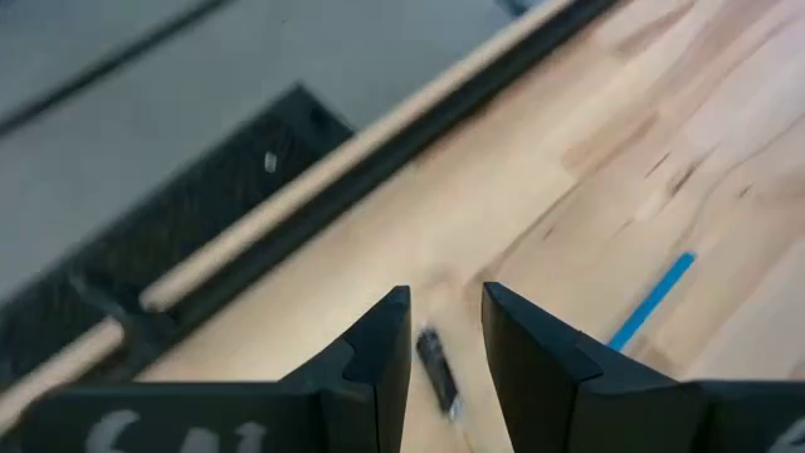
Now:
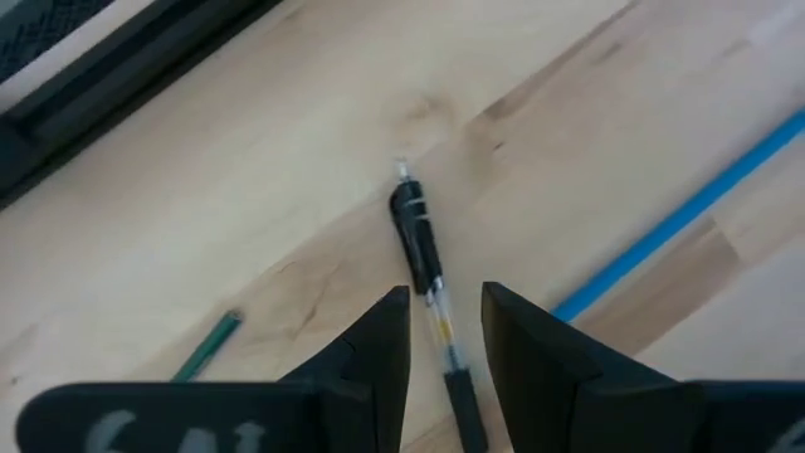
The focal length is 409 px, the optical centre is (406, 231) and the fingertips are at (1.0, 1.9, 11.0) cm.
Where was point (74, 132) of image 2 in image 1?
[205, 313]
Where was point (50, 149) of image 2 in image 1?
[190, 323]
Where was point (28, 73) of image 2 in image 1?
[179, 279]
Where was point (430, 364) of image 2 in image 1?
out of view
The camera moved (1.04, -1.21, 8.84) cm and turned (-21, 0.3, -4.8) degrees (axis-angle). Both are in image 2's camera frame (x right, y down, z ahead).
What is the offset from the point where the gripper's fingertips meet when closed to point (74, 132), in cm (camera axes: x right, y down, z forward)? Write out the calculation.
Same point in image 1: (205, 313)
Lens distortion: small
Without the rotation = (205, 313) rotated by (21, -0.3, 4.8) degrees = (202, 144)
Disparity in x = 202 - 74 = 128 px
Pixels from centre = 202 - 406 = -204 px
Depth = (focal length * move right - pixels from centre * move ahead) / disparity = (409 * 1.04 - (-204) * 8.84) / 128 = (425.36 - (-1803.36)) / 128 = 2228.72 / 128 = 17.4 cm
Right of the camera ≈ -14.3 cm
Down from the camera ≈ -4.2 cm
Offset = (right, down, depth) - fingertips = (-14.3, -4.2, 17.4) - (1.0, 1.9, 11.0) = (-15.3, -6.1, 6.4) cm
Would closing now pinch that exact spot? no
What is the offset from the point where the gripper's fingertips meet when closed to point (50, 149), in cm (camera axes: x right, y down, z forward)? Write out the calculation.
Same point in image 1: (190, 323)
Lens distortion: small
Without the rotation = (190, 323) rotated by (21, -0.3, 4.8) degrees = (188, 153)
Disparity in x = 188 - 50 = 138 px
Pixels from centre = 188 - 406 = -218 px
Depth = (focal length * move right - pixels from centre * move ahead) / disparity = (409 * 1.04 - (-218) * 8.84) / 138 = (425.36 - (-1927.12)) / 138 = 2352.48 / 138 = 17.0 cm
Right of the camera ≈ -15.0 cm
Down from the camera ≈ -3.5 cm
Offset = (right, down, depth) - fingertips = (-15.0, -3.5, 17.0) - (1.0, 1.9, 11.0) = (-16.0, -5.4, 6.0) cm
Would closing now pinch that exact spot? no
